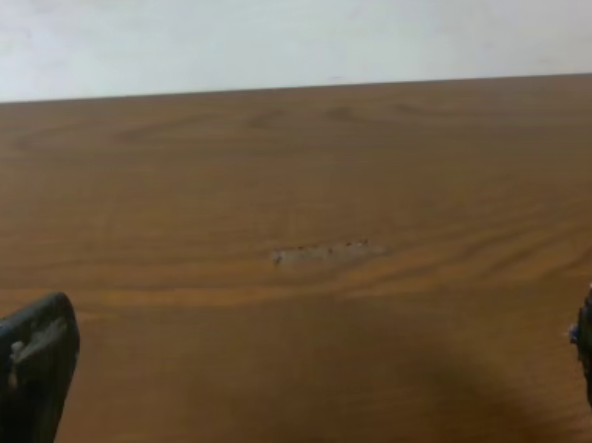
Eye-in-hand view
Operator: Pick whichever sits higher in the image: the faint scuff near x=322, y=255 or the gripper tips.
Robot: the faint scuff near x=322, y=255
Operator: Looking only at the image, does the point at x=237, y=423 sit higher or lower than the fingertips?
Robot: lower
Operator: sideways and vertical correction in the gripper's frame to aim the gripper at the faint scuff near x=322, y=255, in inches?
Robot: 0.1 inches right, then 5.3 inches down
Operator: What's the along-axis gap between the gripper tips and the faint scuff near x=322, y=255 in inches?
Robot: 8.8 inches
